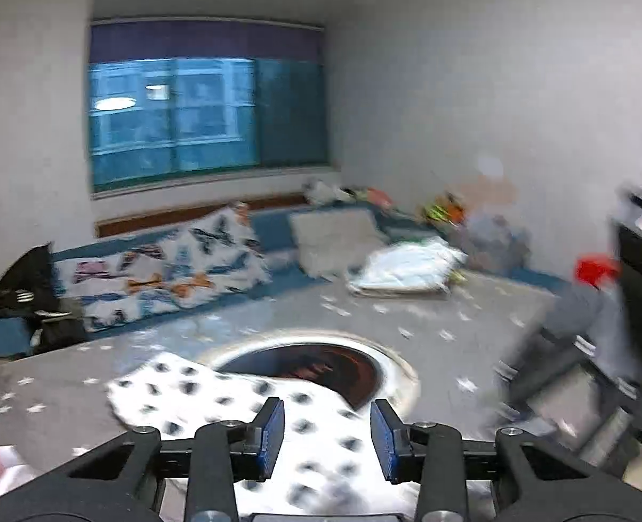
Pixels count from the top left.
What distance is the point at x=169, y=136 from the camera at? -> 9.5 feet
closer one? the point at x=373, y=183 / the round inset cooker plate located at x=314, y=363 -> the round inset cooker plate located at x=314, y=363
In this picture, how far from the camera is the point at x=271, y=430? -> 0.4 feet
